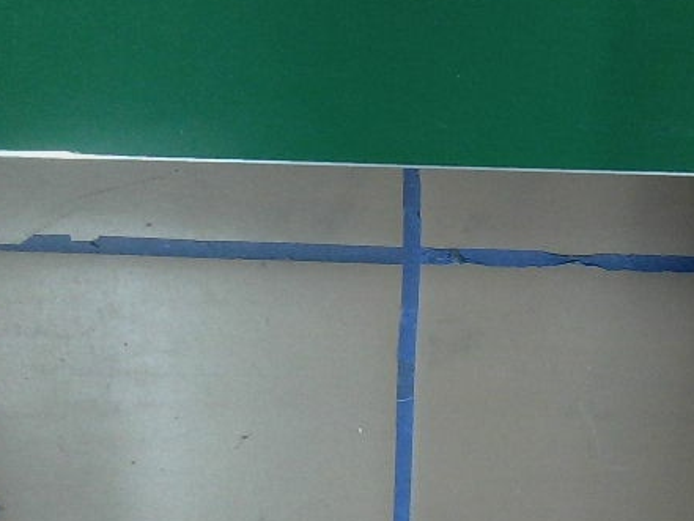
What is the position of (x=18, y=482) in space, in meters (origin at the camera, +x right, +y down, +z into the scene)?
(-0.193, 0.131, 0.442)

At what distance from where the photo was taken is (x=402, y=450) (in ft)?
1.400

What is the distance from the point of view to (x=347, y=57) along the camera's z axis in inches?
13.40

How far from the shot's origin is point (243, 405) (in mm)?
429

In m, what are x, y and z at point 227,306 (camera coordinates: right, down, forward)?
(-0.068, 0.026, 0.424)

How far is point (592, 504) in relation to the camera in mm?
423

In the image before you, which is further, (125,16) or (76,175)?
(76,175)

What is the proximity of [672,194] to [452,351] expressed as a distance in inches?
6.05

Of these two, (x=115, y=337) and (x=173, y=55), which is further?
(x=115, y=337)

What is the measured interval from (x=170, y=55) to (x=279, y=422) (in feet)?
0.685

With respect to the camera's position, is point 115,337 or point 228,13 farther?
point 115,337

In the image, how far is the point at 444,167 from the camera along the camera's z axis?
33.9cm

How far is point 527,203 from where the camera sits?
40.8 cm

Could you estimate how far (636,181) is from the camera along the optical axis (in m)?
0.403

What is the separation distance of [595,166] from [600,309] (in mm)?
111

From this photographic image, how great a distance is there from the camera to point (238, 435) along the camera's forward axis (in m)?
0.431

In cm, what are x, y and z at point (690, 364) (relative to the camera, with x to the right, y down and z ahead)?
(20.1, 6.1, 41.2)

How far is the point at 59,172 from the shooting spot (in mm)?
422

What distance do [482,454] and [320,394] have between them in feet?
0.336

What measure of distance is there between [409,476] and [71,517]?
20.2 cm

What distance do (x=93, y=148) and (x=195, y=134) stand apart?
47 millimetres
